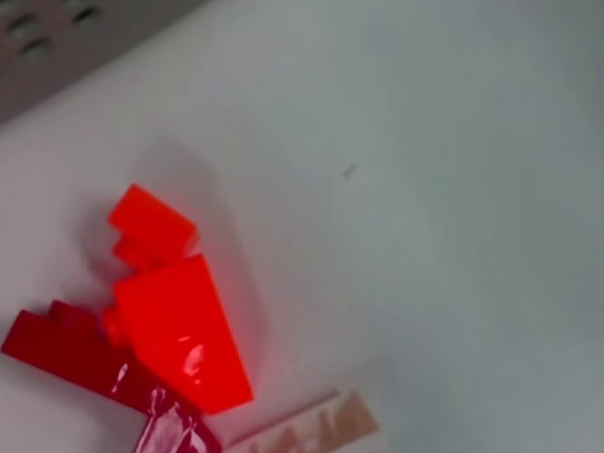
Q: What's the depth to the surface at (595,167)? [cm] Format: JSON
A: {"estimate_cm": 20.5}
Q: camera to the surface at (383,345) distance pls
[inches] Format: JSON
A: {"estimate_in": 7.7}
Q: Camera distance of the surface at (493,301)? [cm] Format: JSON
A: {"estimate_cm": 19.9}
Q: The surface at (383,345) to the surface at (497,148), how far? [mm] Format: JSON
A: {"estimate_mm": 53}
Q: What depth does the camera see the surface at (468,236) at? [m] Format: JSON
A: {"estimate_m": 0.201}
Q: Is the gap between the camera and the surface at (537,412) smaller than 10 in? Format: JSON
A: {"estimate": true}
